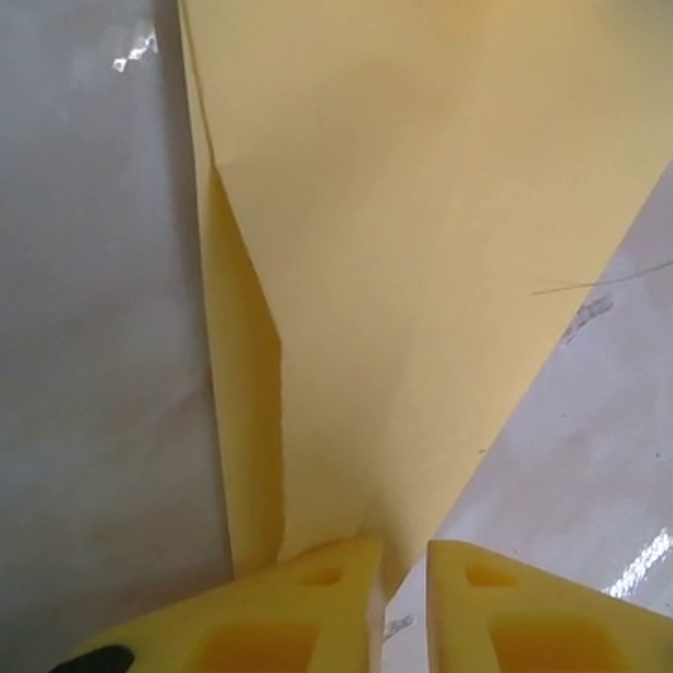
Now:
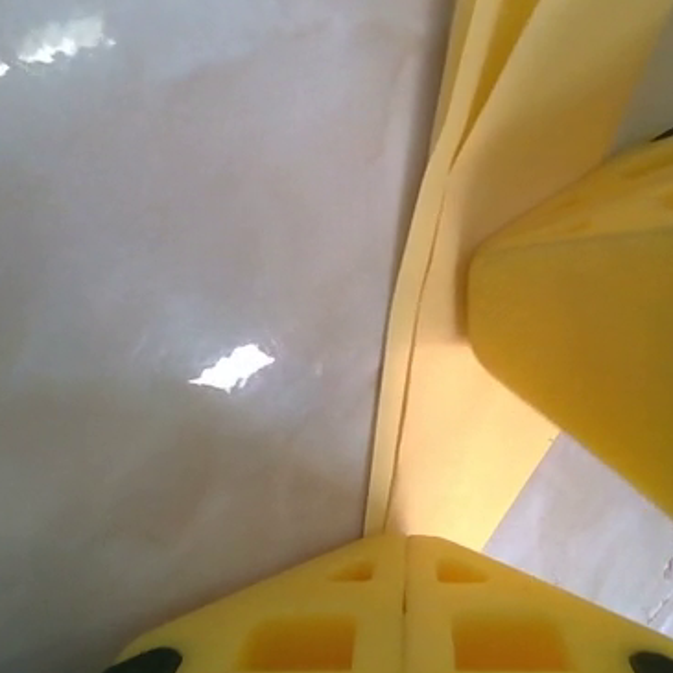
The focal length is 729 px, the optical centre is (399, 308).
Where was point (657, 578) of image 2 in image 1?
out of view
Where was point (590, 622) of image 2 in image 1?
on the gripper
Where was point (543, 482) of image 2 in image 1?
[471, 489]
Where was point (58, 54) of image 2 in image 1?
out of view
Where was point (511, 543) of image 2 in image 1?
hidden
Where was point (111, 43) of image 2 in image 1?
out of view
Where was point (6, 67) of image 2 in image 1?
out of view
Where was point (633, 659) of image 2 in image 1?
on the gripper
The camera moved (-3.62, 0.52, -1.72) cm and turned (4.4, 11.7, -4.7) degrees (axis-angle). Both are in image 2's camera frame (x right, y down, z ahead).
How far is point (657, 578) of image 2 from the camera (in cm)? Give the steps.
In image 1: out of view, so can't triangulate
Depth ≈ 16.2 cm
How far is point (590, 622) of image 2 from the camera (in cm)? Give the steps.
In image 1: it moves with the camera, so can't triangulate
Depth ≈ 6.9 cm
